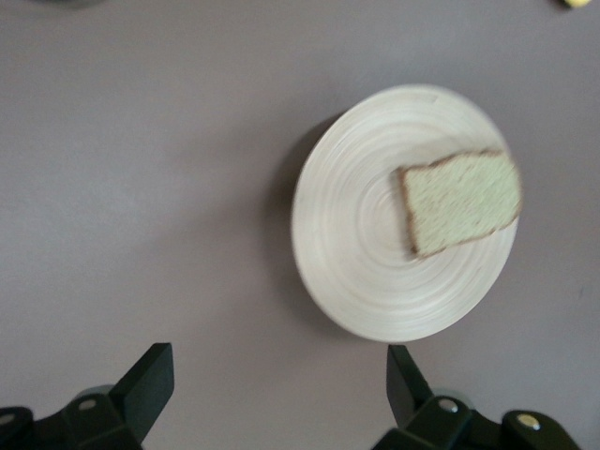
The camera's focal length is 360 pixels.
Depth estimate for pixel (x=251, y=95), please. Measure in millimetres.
Approximately 403 mm.

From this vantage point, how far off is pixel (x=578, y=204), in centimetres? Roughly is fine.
I'd say 56 cm.

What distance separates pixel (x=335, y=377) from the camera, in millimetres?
Around 487 mm.

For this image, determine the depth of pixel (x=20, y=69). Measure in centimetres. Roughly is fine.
Approximately 34 cm.

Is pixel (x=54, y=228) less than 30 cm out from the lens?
nope

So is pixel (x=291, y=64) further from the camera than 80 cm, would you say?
nope

